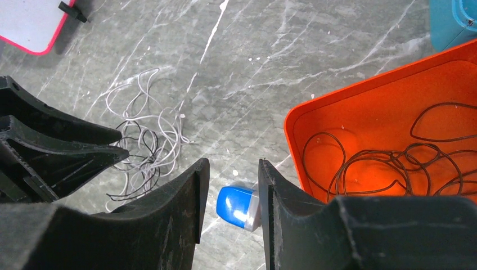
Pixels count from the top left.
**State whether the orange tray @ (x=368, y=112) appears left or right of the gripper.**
Right

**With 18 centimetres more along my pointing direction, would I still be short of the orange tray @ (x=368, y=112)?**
No

